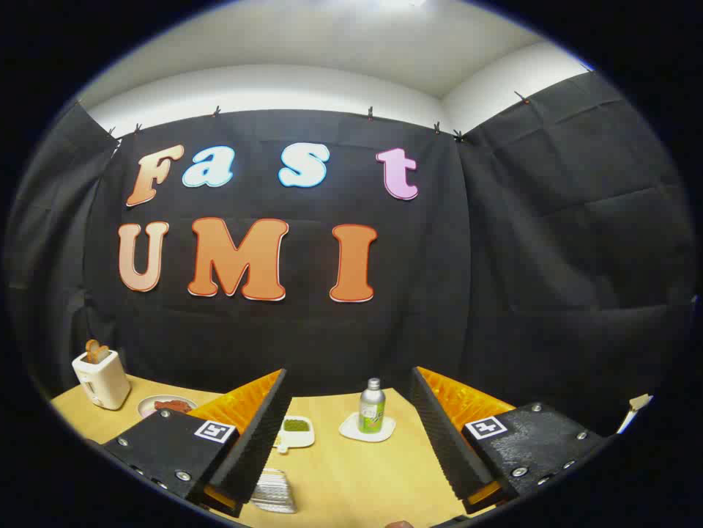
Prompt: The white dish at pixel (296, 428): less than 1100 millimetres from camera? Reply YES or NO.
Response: YES

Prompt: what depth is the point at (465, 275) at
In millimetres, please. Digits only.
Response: 858

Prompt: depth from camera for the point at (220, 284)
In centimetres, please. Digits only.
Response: 70.6

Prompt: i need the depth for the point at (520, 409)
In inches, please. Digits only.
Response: 2.4

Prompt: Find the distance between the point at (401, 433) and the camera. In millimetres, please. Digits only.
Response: 430

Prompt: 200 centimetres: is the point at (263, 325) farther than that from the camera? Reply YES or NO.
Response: NO

